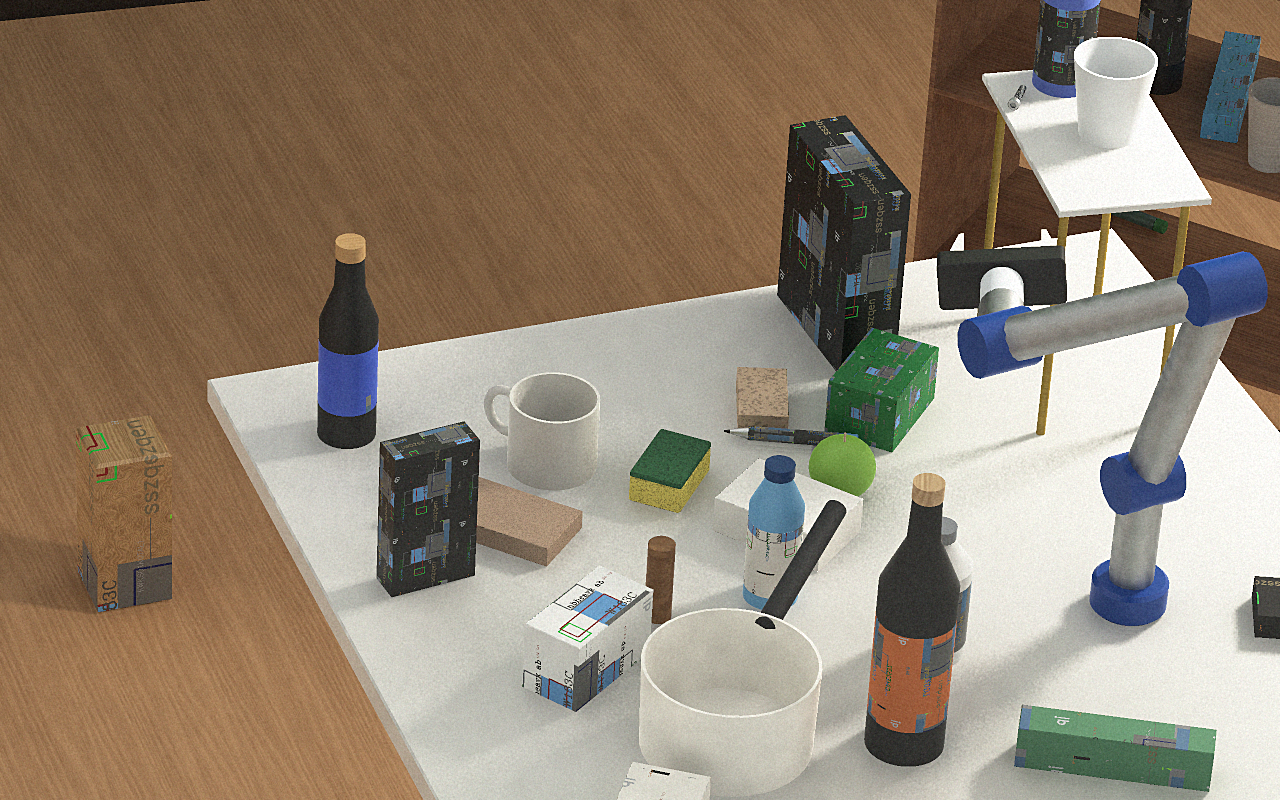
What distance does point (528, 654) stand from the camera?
197.85 inches

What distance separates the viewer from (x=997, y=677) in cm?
510.1

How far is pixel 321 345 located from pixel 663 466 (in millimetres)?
365

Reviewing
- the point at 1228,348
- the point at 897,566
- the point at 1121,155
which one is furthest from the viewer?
the point at 1228,348

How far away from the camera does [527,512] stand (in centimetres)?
525.2

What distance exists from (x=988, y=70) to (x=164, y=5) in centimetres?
194.2

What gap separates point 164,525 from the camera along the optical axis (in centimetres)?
656.5

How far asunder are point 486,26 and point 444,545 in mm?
2789

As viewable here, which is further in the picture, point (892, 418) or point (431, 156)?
point (431, 156)

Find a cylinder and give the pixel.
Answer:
[661,576]

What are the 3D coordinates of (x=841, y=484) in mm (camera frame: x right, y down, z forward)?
(202, 85, 5299)

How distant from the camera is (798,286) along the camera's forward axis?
5581mm

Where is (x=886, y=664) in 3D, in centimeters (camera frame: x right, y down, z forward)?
(23.0, 24.6, 492.4)

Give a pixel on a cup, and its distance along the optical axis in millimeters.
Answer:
(1112, 89), 5317 millimeters

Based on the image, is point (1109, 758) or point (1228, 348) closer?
point (1109, 758)

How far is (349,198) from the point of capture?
292.93 inches

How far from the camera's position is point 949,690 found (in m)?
4.964

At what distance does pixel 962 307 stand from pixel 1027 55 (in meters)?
1.196

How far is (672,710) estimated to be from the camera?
4894 mm
